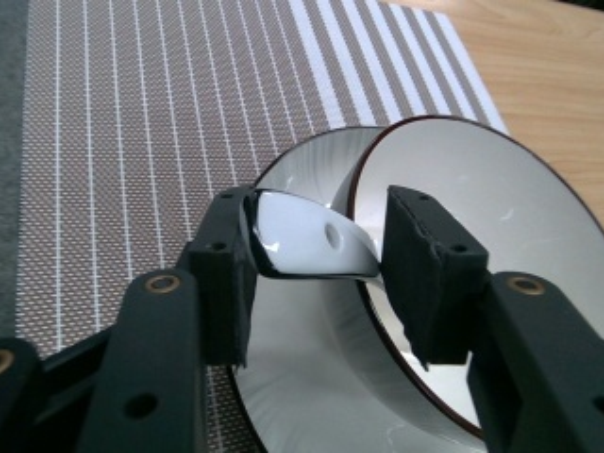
How far away from the viewer does the spoon handle near (310, 248) sit?
4 inches

How far away from the viewer does the spot at (55, 201) sit?
6 inches

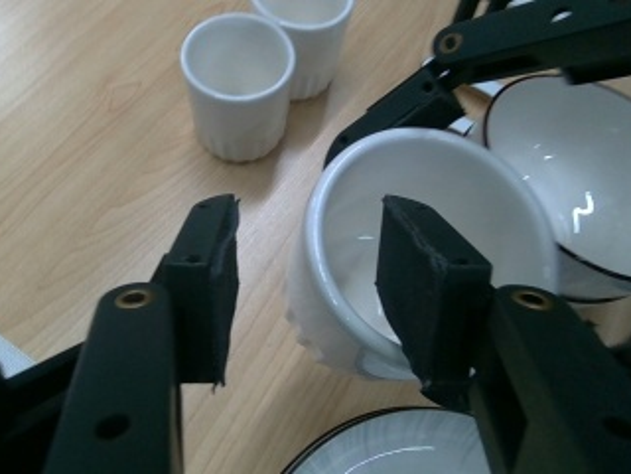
How far away from the viewer does the dark-rimmed bowl near (592, 178) sit?
10 inches

How far away from the viewer does the spot at (170, 350) sit?
2 inches

